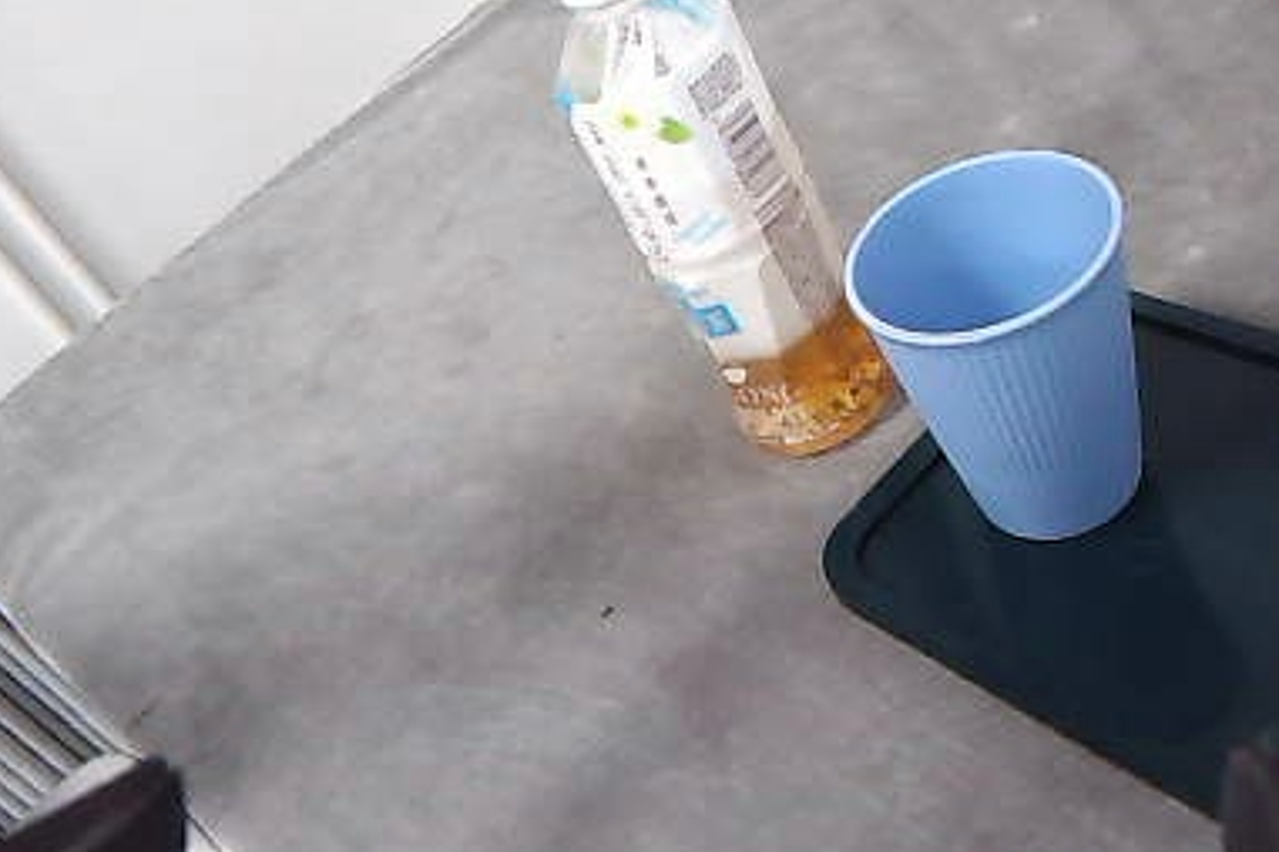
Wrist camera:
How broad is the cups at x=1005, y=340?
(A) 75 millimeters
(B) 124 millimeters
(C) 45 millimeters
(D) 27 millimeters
(A) 75 millimeters
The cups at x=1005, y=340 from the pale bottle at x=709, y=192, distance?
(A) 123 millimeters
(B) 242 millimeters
(A) 123 millimeters
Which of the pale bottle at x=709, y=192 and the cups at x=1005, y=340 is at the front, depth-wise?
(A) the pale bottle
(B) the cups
(B) the cups
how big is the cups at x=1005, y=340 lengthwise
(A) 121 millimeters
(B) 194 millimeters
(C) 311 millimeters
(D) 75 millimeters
(A) 121 millimeters
